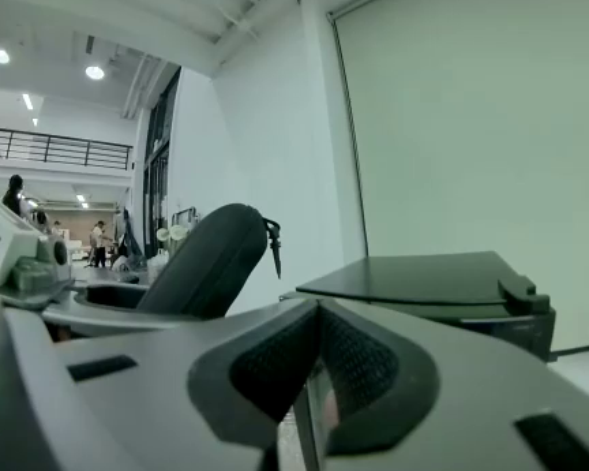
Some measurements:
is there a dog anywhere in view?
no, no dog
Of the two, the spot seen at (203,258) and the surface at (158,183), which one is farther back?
the surface at (158,183)
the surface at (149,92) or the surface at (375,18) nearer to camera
the surface at (375,18)
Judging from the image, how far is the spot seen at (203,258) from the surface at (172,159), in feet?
roughly 9.4 feet
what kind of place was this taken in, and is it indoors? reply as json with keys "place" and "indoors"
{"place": "large open room with a high ceiling and an upper level with a railing", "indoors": true}
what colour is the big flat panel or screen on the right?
it's a pale green.
